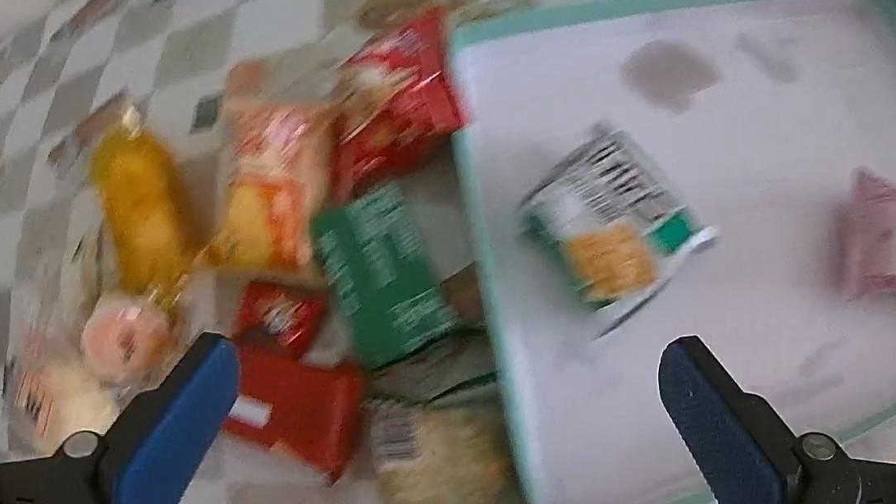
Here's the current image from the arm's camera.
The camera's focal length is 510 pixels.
The real-world width of the green packet located at (392,301) is close to 4.1 cm.
Judging by eye, the red packet located at (273,316) is 21.0 cm from the camera.
In camera coordinates, the green packet located at (392,301) has a depth of 19.5 cm.
